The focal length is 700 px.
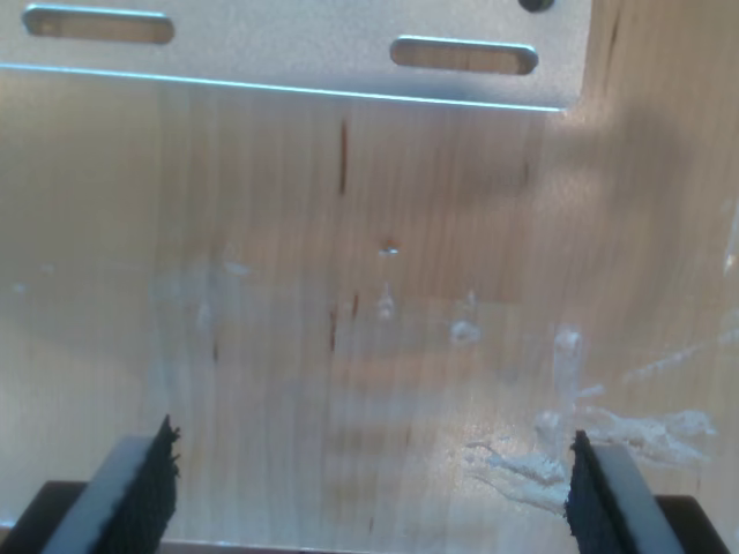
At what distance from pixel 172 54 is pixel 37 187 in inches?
1.67

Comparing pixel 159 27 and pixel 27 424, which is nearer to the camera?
pixel 159 27

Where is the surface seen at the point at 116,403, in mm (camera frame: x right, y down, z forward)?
(-62, 30, 166)

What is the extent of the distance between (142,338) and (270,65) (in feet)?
0.225

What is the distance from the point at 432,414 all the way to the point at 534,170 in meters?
0.062

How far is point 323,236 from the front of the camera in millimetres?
159

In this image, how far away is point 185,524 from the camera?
0.173m

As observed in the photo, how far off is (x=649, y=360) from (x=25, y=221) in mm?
146

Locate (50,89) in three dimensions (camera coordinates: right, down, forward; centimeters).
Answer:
(-7.0, -3.9, 15.1)

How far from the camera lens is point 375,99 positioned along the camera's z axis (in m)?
0.153

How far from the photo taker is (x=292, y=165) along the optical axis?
0.156 m

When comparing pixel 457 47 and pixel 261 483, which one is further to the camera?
pixel 261 483

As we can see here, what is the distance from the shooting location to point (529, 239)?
16.1 centimetres

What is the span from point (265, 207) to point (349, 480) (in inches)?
2.73

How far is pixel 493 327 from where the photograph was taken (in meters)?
0.165

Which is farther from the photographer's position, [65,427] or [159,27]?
[65,427]

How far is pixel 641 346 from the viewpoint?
16.7 centimetres

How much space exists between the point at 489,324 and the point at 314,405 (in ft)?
0.150

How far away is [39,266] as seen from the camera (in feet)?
0.523

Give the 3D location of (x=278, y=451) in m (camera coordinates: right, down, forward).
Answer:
(-0.024, 0.043, 0.170)

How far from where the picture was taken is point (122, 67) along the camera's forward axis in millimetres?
149
